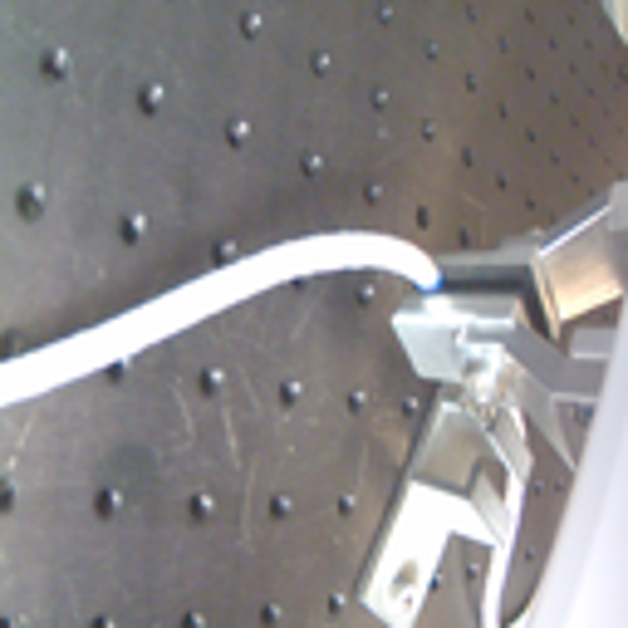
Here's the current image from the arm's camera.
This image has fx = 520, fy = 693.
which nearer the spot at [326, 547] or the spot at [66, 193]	spot at [66, 193]
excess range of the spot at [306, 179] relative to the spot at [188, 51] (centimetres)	2.2
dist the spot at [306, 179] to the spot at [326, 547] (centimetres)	8.3
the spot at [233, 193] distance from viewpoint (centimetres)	13.3
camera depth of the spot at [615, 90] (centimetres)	30.1
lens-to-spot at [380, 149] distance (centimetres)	16.4
